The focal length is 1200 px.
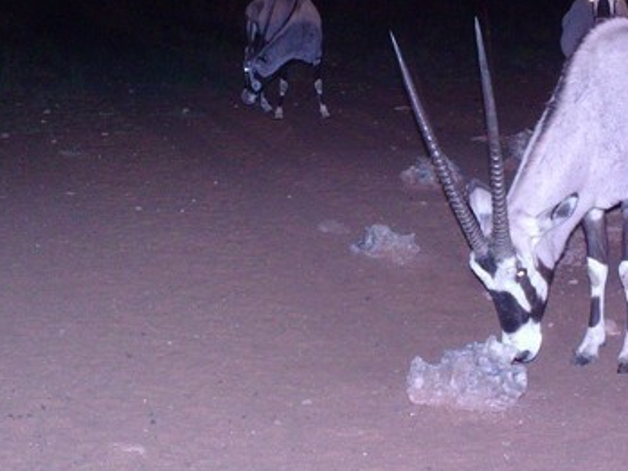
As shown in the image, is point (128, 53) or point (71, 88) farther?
point (128, 53)

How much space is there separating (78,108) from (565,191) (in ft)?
32.1

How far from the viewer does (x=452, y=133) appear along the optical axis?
44.4 ft

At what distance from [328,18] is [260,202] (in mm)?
16640

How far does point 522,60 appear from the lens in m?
19.2

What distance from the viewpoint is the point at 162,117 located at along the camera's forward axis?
1449 cm

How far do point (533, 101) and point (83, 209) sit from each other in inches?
294

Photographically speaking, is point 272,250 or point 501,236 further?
point 272,250

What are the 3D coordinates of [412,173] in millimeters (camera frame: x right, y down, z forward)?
(903, -567, 10909)

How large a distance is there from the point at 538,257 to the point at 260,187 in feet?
16.7

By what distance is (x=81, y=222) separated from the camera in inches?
374

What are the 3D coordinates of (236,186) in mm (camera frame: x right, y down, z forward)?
(-697, -448, 10888)

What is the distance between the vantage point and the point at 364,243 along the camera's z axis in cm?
867

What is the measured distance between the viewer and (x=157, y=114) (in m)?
14.7

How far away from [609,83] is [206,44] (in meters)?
16.4

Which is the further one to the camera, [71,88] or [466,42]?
[466,42]

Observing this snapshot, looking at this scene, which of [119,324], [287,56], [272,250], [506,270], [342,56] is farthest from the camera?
[342,56]

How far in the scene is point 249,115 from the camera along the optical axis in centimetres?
1478

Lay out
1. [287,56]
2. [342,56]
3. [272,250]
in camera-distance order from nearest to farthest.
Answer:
[272,250] < [287,56] < [342,56]

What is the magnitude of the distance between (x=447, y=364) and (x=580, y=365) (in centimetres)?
103

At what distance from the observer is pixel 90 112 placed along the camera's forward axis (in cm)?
1465

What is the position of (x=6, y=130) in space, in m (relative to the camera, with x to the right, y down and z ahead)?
(-3.37, -1.16, 13.35)

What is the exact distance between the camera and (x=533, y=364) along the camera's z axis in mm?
6600
